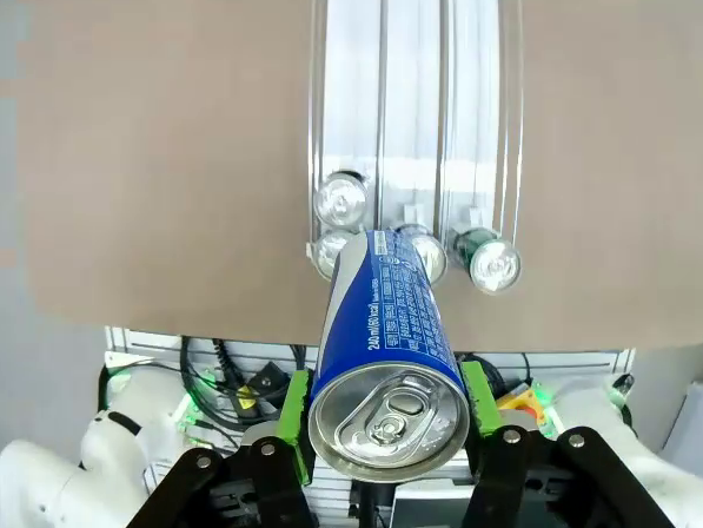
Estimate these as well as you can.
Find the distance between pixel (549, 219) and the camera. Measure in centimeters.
51.8
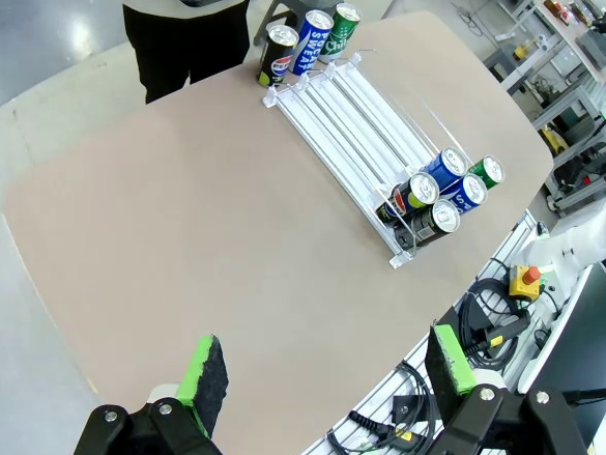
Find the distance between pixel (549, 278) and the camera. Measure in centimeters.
85.5
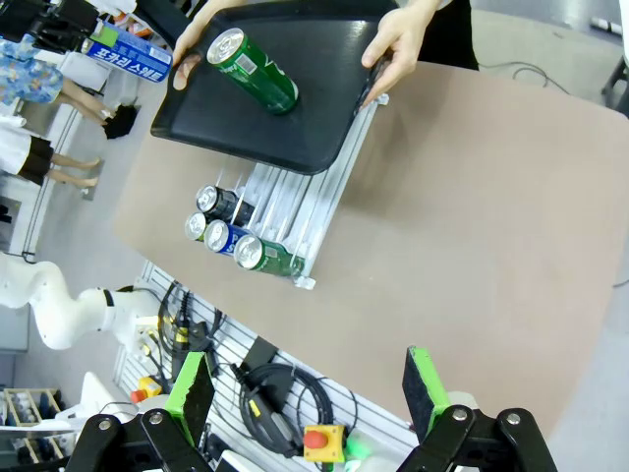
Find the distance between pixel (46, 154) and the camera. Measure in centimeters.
240.0
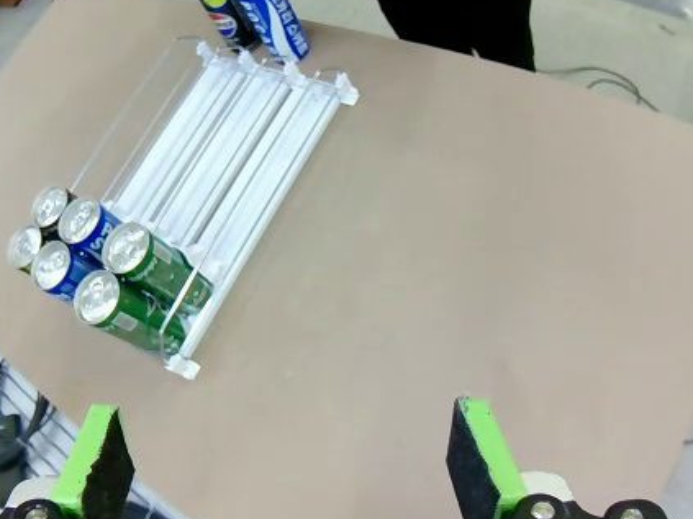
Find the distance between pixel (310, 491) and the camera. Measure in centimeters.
53.5
